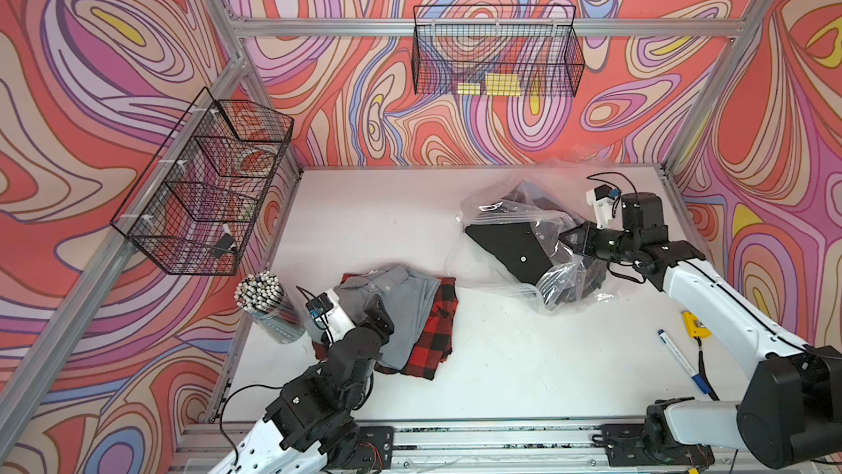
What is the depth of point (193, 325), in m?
0.809
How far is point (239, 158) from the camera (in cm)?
88.1
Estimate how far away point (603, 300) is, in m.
0.942
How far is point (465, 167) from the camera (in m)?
1.270
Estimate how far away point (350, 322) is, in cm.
67.0
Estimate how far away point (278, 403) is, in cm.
54.7
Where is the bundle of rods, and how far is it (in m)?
(260, 296), 0.750 m
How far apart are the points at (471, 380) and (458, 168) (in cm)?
65.9
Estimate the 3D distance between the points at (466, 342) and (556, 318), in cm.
21.9
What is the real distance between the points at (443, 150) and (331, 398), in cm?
80.5
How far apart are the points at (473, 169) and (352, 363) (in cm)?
81.6
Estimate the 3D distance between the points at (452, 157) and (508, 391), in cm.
70.1
